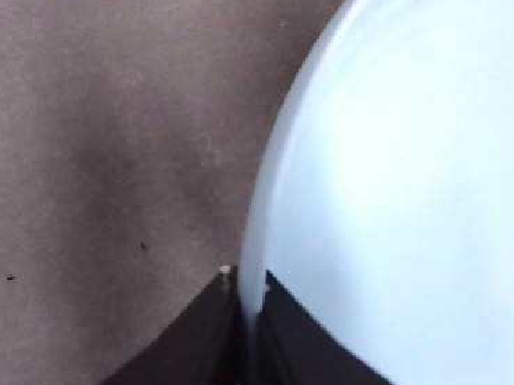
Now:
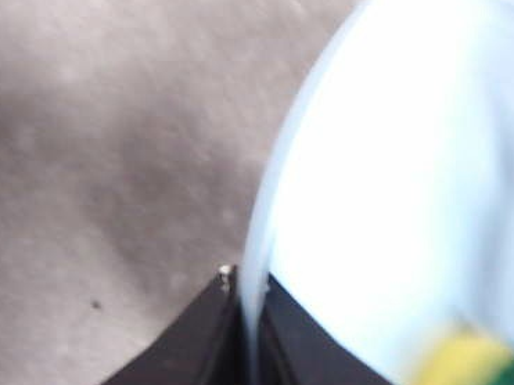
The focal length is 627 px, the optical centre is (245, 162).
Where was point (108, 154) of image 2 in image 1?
hidden
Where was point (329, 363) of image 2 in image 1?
on the gripper
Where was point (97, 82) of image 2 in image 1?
hidden
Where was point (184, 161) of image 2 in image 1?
hidden
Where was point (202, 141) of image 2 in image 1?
hidden
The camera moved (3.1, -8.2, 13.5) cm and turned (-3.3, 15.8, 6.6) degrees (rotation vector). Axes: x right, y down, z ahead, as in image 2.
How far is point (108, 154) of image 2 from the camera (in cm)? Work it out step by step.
Match in image 1: hidden, so can't triangulate
Depth by eye ≈ 28.2 cm
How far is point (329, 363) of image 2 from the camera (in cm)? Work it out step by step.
Match in image 1: it moves with the camera, so can't triangulate
Depth by eye ≈ 9.0 cm
